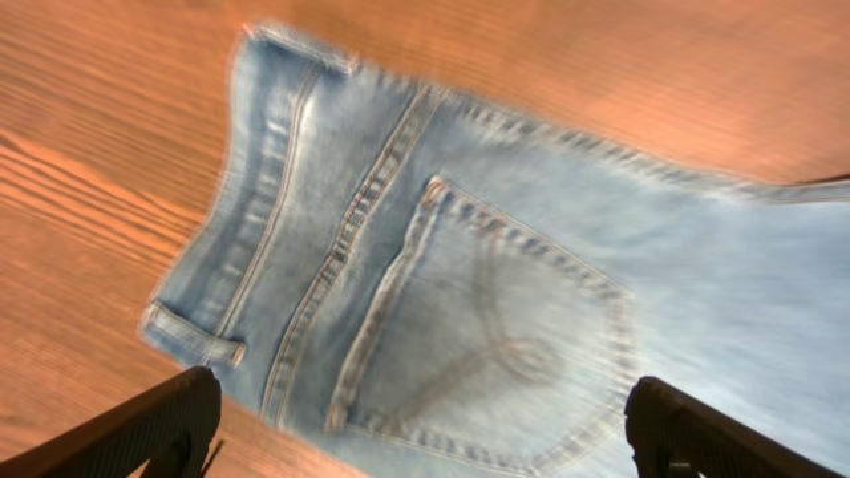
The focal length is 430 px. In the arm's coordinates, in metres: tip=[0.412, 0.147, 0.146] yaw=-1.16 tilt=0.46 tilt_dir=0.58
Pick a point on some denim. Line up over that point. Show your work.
Denim: at (453, 264)
Spot straight below the gripper: (446, 300)
Error right in the image ≈ 0.004 m
Error up in the image ≈ 0.020 m
Image right, in the arm's axes = (cos(yaw), sin(yaw)) = (cos(-1.16), sin(-1.16)) = (0.399, -0.917)
Image up, in the arm's axes = (-sin(yaw), cos(yaw)) = (0.917, 0.399)
Move = error right * image right + error up * image up = 0.004 * (0.399, -0.917) + 0.020 * (0.917, 0.399) = (0.020, 0.004) m
Target = tip + move = (0.412, 0.147) + (0.020, 0.004) = (0.432, 0.151) m
Length of the move = sqrt(0.020^2 + 0.004^2) = 0.02040 m
Lined up already (within 0.02 m)? 0.02040 >= 0.02, so no
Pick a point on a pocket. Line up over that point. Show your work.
Pocket: at (488, 376)
Spot straight below the gripper: (446, 300)
Error right in the image ≈ 0.024 m
Error up in the image ≈ -0.042 m
Image right, in the arm's axes = (cos(yaw), sin(yaw)) = (cos(-1.16), sin(-1.16)) = (0.399, -0.917)
Image up, in the arm's axes = (-sin(yaw), cos(yaw)) = (0.917, 0.399)
Move = error right * image right + error up * image up = 0.024 * (0.399, -0.917) + (-0.042) * (0.917, 0.399) = (-0.029, -0.039) m
Target = tip + move = (0.412, 0.147) + (-0.029, -0.039) = (0.383, 0.108) m
Length of the move = sqrt((-0.029)^2 + (-0.039)^2) = 0.049 m
Lined up already (within 0.02 m)? 0.049 >= 0.02, so no
